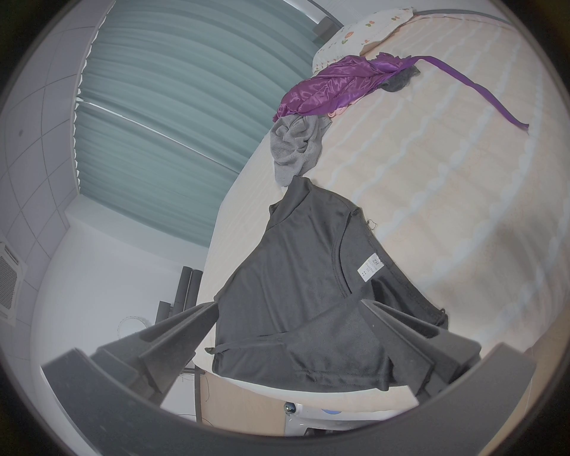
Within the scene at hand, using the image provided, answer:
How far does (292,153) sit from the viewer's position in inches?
13.91

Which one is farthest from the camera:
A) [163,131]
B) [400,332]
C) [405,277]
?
[163,131]

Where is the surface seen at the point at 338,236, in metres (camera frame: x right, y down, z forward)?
(0.081, 0.012, 0.224)

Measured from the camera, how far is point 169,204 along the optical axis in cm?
191.9

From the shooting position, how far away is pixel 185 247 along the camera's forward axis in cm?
240.8

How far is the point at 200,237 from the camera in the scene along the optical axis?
2.513m

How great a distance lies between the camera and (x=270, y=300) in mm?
294

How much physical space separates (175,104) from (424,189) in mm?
1947

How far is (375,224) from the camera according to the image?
18.5 centimetres

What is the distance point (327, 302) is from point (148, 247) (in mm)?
2770

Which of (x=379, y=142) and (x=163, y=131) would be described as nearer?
(x=379, y=142)

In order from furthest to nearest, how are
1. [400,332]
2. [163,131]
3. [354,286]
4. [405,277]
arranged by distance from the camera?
[163,131]
[354,286]
[405,277]
[400,332]

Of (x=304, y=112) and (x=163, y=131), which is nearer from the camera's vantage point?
(x=304, y=112)

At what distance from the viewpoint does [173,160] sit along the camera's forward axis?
149.2 cm

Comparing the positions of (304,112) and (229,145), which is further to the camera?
(229,145)

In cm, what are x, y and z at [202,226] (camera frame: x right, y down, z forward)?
(-135.2, -3.2, 233.0)

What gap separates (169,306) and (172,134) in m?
2.178

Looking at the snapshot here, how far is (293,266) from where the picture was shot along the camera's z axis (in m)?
0.277

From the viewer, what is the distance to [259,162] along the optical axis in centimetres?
90.6

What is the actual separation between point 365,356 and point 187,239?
3.012 m

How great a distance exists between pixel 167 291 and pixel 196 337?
261.2 cm

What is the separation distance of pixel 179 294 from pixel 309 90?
2573 millimetres

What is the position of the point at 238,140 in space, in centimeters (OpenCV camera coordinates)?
(-49.5, -93.0, 146.5)
